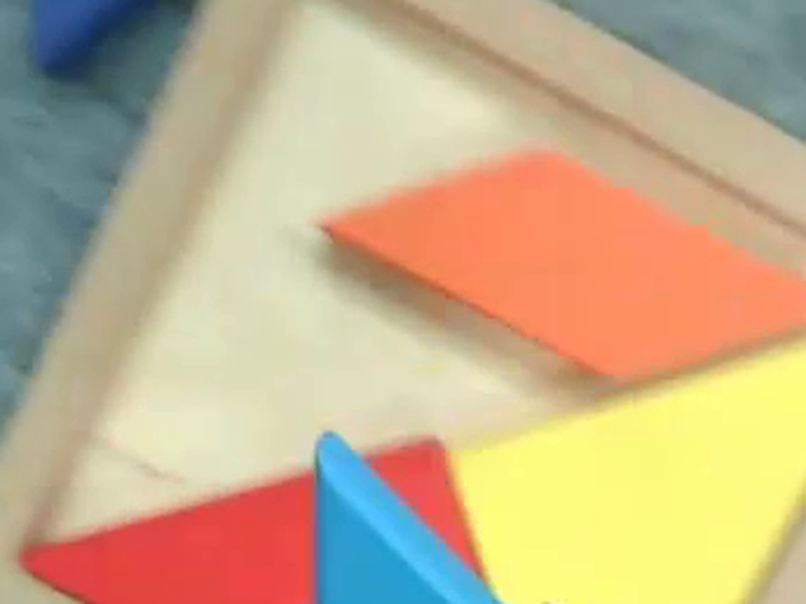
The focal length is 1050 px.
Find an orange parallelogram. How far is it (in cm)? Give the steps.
Location: (579, 261)
Edges: (537, 340), (616, 186)
Size in pixels = sqrt((616 - 537)**2 + (340 - 186)**2) = 173 px
Physical size ~ 2.5 cm
Depth = focal length * physical size / size in pixels = 1050 * 2.5 / 173 = 15.2 cm
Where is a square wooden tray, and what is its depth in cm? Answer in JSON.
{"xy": [155, 190], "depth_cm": 15.8}
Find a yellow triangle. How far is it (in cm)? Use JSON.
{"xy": [668, 504], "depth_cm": 15.7}
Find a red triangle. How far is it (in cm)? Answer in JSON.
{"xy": [183, 560], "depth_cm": 16.2}
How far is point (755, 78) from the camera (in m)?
0.159
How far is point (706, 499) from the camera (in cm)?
15.7
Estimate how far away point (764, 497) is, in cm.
15.7
